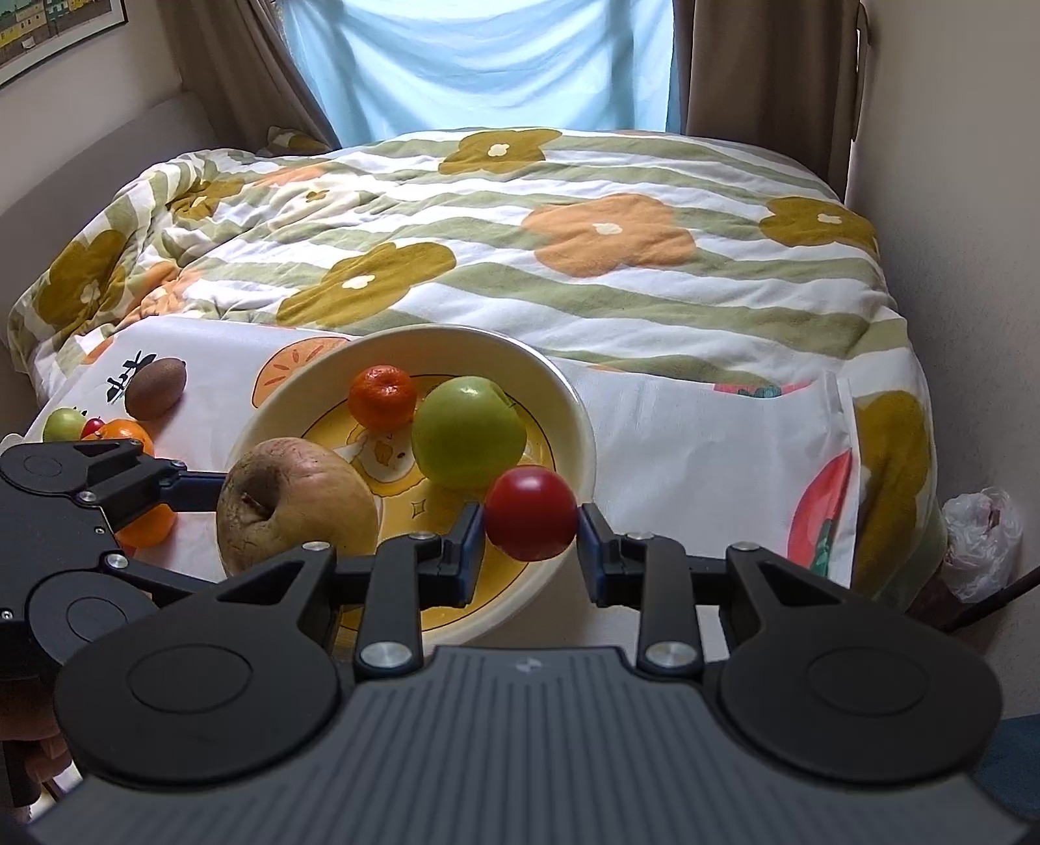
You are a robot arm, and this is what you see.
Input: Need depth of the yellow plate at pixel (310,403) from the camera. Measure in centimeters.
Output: 27.8 cm
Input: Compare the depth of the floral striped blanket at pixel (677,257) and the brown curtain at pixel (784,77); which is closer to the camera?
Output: the floral striped blanket
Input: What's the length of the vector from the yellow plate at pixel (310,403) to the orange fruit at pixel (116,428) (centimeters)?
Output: 15.9 cm
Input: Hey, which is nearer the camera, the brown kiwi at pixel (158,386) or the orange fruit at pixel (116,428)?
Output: the orange fruit
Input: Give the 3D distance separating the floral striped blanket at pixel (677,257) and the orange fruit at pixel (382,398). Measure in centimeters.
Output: 57.4 cm
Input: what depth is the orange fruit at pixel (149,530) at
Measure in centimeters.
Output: 21.9 cm
